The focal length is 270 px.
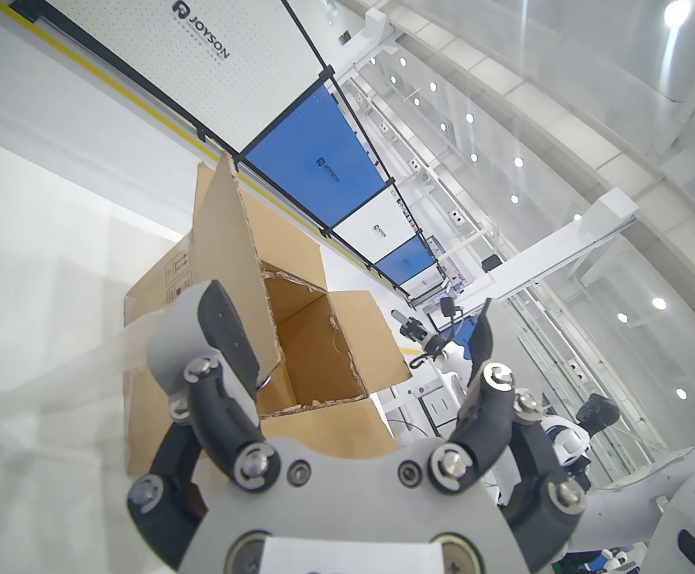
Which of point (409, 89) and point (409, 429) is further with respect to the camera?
point (409, 89)

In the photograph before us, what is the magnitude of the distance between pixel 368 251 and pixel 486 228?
3691mm

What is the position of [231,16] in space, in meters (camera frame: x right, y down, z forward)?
(-0.753, -1.741, 1.585)

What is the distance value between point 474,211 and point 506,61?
10.063 ft

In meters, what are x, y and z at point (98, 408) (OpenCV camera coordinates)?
(-0.280, 0.136, 0.283)

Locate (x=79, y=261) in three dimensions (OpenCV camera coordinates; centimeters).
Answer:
(-36.6, -3.5, 34.7)

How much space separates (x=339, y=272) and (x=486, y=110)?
5.200m

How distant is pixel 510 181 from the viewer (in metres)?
5.928

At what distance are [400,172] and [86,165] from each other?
6.553 m

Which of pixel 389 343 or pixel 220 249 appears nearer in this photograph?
pixel 220 249

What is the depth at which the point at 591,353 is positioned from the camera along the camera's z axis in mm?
5538

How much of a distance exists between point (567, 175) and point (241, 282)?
6550mm

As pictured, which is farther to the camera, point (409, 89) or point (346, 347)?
point (409, 89)

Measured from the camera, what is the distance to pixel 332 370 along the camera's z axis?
510 mm

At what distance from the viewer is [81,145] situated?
3.875 feet

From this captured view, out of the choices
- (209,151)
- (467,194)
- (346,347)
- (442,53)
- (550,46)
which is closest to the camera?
(346,347)

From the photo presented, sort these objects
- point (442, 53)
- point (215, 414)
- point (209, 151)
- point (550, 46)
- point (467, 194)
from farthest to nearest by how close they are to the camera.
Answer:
point (467, 194)
point (442, 53)
point (550, 46)
point (209, 151)
point (215, 414)

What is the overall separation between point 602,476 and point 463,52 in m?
9.450

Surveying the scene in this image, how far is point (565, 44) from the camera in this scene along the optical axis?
358.4cm

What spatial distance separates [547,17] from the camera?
138.97 inches

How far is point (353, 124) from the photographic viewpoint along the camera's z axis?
9.579 ft

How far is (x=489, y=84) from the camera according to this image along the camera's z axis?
484.8cm

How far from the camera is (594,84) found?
3588 millimetres
